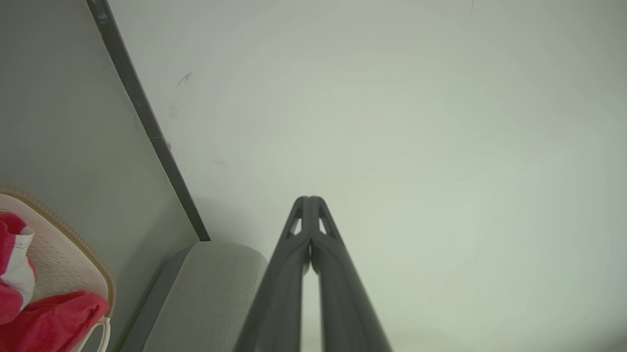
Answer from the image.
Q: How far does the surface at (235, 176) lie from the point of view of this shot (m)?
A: 0.796 m
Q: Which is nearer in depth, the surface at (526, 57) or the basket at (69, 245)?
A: The basket at (69, 245)
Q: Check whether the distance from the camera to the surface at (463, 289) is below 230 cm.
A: Yes
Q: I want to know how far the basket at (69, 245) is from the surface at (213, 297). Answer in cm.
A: 36.2 cm
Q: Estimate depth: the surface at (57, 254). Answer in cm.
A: 33.9 cm
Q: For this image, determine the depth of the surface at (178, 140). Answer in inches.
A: 28.7 in
